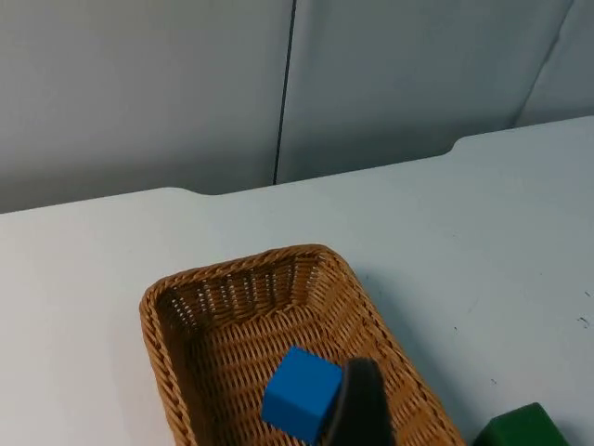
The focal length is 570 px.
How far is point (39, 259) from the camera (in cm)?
60.9
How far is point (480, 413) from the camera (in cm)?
53.2
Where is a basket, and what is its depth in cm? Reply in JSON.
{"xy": [242, 265], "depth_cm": 54.3}
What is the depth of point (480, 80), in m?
0.826
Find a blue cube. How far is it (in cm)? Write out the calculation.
Position in the image: (299, 395)
Edge pixels: (269, 380), (328, 407)
Apparent span = √((328 − 269)² + (407 − 380)²) = 65 px
True span ≈ 5.2 cm
Distance from the camera = focal length × true span ÷ apparent span = 570 × 5.2 ÷ 65 = 45.6 cm
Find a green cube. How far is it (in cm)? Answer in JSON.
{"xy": [520, 430], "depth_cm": 46.7}
